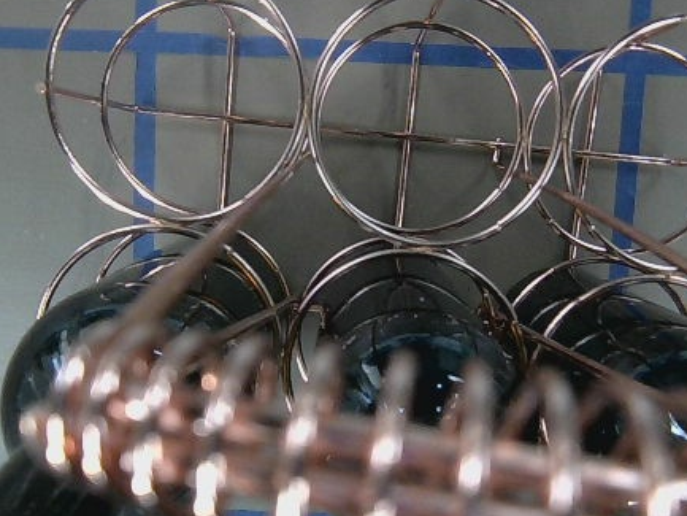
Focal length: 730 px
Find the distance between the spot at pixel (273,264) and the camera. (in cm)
about 36.3 centimetres
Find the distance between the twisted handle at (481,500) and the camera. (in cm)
about 11.0 centimetres
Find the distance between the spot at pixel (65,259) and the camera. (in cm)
about 36.7 centimetres
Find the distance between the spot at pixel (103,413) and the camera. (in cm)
about 13.9 centimetres
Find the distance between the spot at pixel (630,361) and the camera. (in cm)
about 21.3 centimetres
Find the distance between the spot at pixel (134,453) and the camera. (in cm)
about 13.5 centimetres
